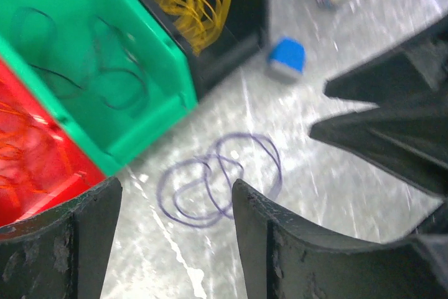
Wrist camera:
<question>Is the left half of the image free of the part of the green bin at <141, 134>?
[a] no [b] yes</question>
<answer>a</answer>
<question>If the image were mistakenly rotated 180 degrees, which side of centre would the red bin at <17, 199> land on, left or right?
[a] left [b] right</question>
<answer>b</answer>
